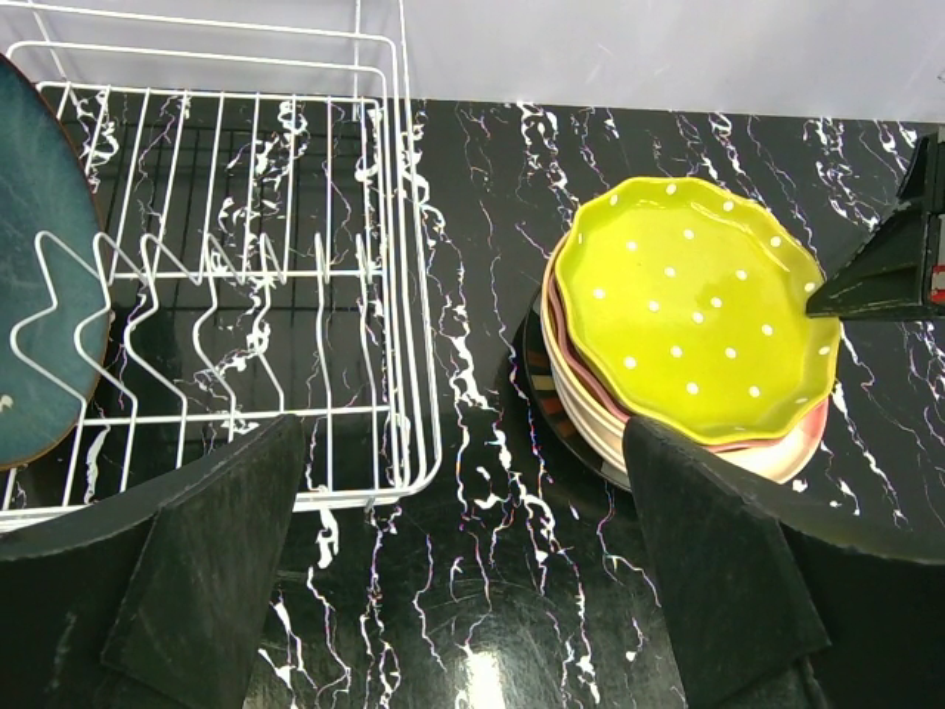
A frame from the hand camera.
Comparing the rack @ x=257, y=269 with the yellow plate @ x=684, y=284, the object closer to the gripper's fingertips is the yellow plate.
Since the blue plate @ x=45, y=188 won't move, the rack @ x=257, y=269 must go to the left in the image to meet it.
